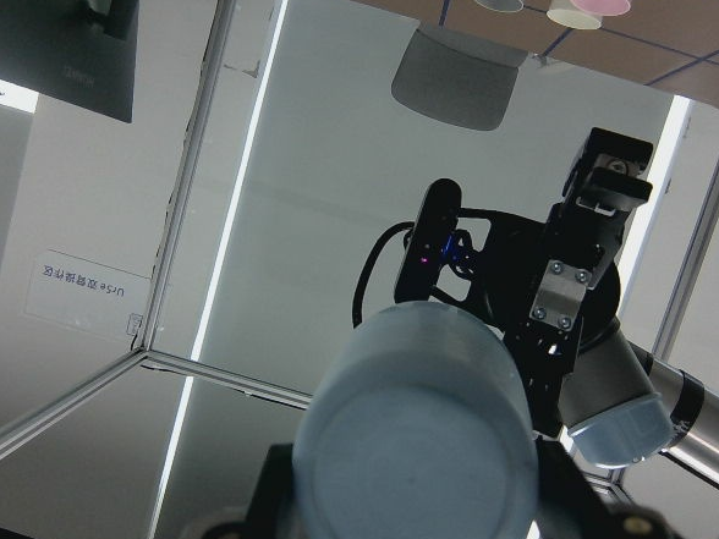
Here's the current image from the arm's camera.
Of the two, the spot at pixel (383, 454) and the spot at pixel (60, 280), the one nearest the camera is the spot at pixel (383, 454).
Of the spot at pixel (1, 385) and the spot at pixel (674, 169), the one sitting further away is the spot at pixel (1, 385).
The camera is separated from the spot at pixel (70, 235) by two hundred forty-eight centimetres.
